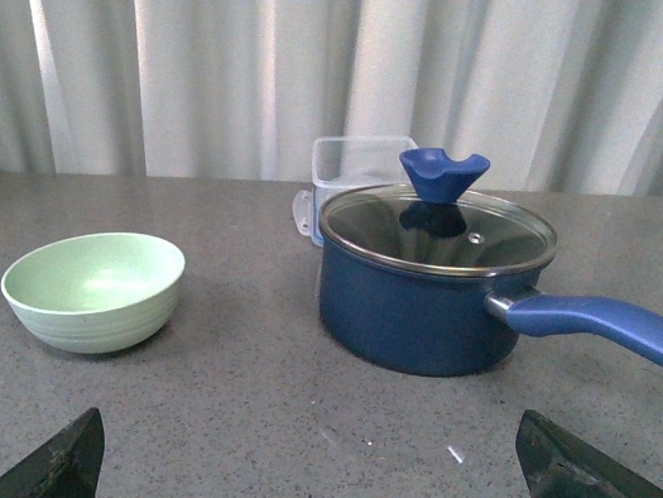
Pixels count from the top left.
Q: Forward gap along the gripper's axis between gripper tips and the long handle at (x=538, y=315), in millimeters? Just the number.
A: 169
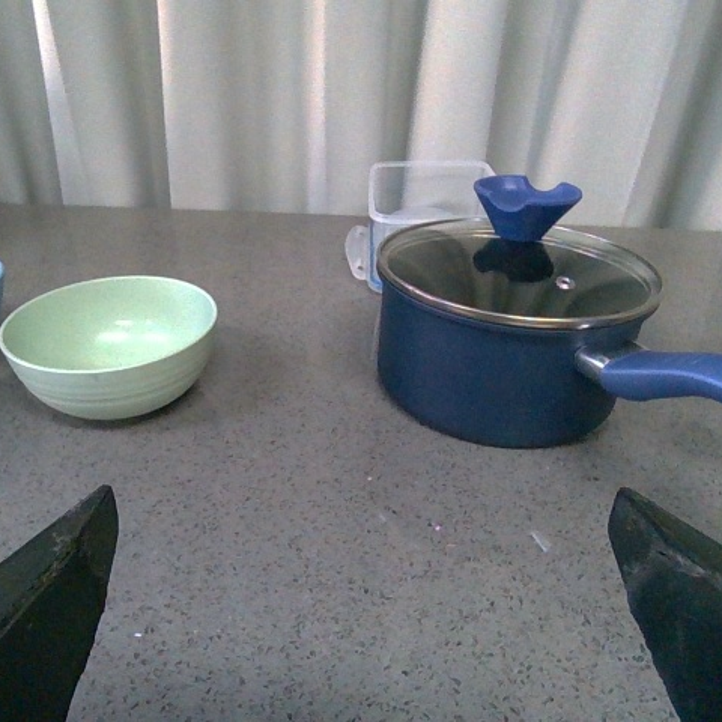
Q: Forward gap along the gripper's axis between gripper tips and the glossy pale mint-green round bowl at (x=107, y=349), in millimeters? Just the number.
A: 307
